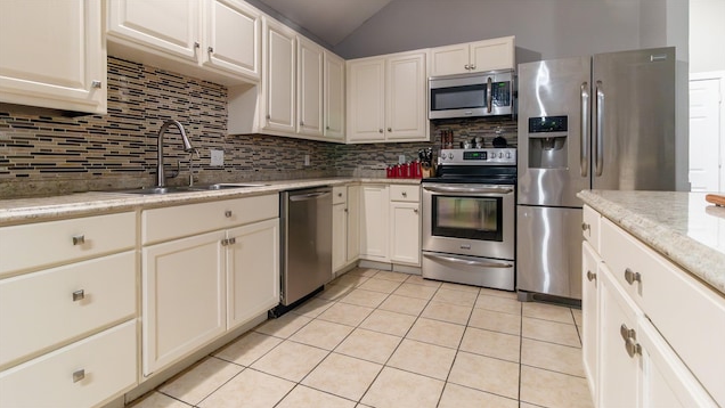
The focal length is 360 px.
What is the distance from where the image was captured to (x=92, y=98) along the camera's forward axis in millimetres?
1587

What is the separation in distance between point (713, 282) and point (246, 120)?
8.77ft

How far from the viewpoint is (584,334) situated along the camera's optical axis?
1.57 metres

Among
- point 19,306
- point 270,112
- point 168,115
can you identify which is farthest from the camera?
point 270,112

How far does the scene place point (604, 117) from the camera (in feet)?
8.21

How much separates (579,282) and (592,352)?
4.56ft

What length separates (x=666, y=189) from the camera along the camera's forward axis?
7.93 ft

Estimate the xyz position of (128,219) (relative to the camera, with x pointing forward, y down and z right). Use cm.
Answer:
(140, 6, -91)

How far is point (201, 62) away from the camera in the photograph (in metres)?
2.14

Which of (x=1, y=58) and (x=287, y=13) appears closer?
(x=1, y=58)

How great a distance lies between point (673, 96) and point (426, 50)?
6.40 ft

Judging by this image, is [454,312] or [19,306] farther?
[454,312]

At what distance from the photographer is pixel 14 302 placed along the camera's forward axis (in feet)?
3.53

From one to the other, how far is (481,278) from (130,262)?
99.2 inches

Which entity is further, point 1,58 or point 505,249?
point 505,249

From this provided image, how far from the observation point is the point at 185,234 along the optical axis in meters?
1.65

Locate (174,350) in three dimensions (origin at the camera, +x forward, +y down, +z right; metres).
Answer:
(1.62, 0.66, -0.84)

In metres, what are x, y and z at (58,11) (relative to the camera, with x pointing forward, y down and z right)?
(1.44, -0.77, -1.21)

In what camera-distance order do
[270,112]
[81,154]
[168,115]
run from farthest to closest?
[270,112], [168,115], [81,154]

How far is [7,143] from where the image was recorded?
1.56 meters

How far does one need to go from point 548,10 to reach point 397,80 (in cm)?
154

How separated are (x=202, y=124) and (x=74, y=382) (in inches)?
68.9

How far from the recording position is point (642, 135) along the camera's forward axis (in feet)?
8.02
